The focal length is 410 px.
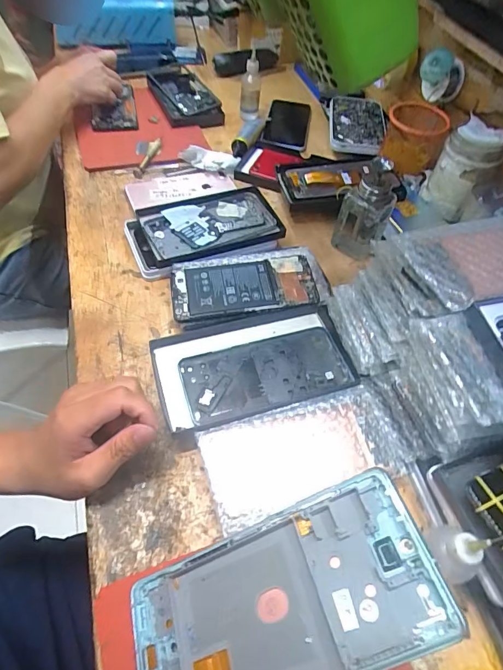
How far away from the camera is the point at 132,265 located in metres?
0.501

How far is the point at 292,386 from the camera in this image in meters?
0.401

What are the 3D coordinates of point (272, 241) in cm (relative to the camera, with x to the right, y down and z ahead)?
(2.8, -12.3, 53.2)

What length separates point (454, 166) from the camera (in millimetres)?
515

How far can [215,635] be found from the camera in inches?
8.10

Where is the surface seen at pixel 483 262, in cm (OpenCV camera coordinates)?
(18.9, -5.9, 33.1)

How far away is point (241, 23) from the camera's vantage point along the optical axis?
29.12 inches

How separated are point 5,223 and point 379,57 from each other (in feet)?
1.925

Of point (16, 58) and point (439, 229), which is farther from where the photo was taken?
point (16, 58)

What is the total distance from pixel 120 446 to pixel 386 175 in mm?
406

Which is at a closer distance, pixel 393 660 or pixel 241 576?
pixel 393 660

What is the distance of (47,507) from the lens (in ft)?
3.171

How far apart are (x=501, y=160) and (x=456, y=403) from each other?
36.5 cm

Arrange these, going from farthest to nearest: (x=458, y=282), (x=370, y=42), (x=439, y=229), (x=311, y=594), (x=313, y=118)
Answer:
(x=313, y=118), (x=439, y=229), (x=458, y=282), (x=370, y=42), (x=311, y=594)

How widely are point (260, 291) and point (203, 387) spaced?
13.0 centimetres

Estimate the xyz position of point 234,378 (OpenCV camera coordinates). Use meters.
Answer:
(-0.016, 0.043, 0.399)

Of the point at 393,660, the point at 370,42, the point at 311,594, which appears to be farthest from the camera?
the point at 370,42

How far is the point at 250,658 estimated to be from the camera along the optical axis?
0.635 feet

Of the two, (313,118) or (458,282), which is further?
(313,118)

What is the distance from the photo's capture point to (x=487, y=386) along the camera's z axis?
276 millimetres

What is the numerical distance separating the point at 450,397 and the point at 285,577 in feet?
0.613

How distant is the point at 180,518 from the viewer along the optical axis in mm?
343

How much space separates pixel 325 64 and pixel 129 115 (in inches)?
20.17
